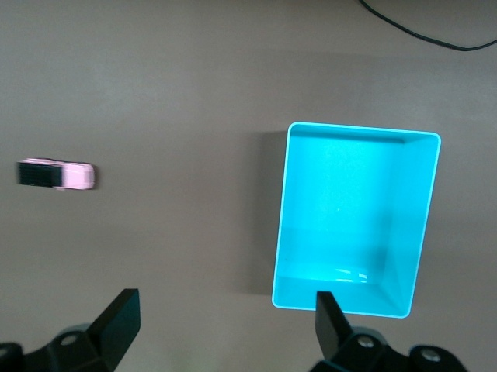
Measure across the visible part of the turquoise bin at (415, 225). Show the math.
True size ~ 24.2 cm
Edge pixels: (280, 213), (425, 227)
Size in the image = sqrt((425 - 280)**2 + (227 - 213)**2) = 146 px
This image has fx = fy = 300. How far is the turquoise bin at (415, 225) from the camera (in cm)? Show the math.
Depth = focal length * true size / size in the image = 300 * 24.2 / 146 = 49.7 cm
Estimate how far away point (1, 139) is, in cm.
56.7
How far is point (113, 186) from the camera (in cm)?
57.3
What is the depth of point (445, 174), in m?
0.542
